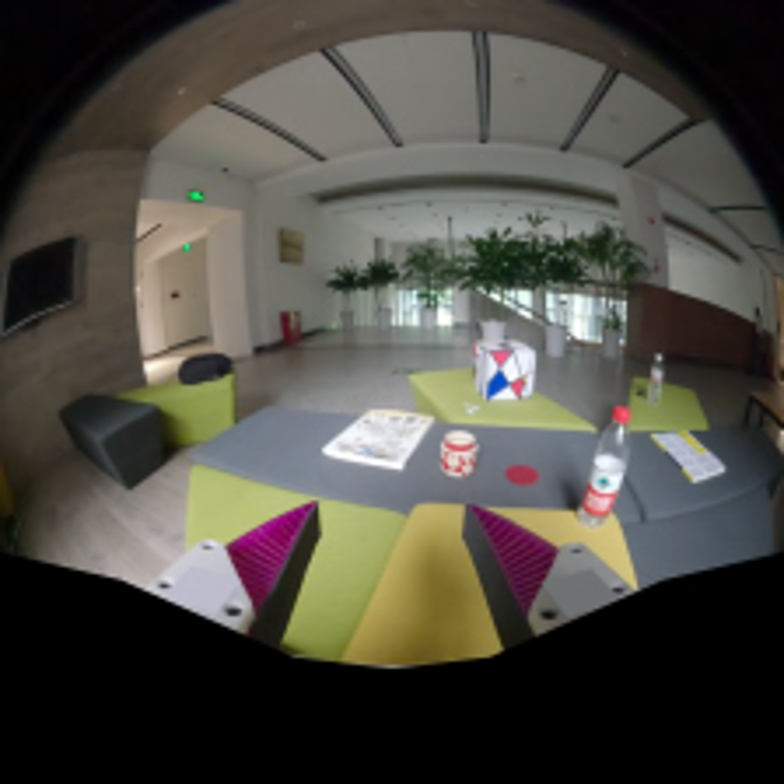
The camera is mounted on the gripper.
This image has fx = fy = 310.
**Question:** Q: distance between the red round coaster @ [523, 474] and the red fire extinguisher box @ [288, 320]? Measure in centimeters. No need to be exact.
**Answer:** Roughly 527 centimeters

